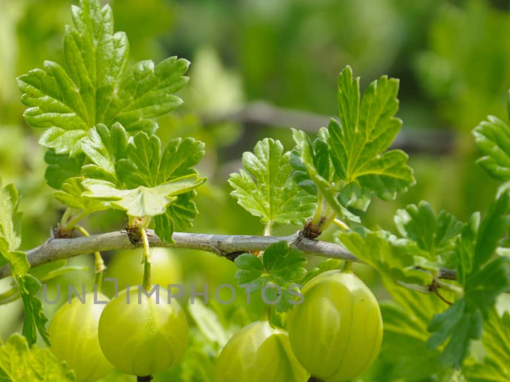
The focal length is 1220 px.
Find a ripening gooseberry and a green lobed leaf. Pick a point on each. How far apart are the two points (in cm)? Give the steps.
Ripening gooseberry: pixel (258, 378), depth: about 20.2 cm
Green lobed leaf: pixel (473, 284), depth: about 18.7 cm
Gap across the image: about 3.6 cm
Depth gap = 20.2 - 18.7 = 1.5 cm
Total distance = sqrt(gap across the image^2 + depth gap^2) = sqrt(3.6^2 + 1.5^2) = 3.9 cm
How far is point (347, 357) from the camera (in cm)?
19.5
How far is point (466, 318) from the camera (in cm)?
18.8
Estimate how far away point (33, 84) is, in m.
0.205
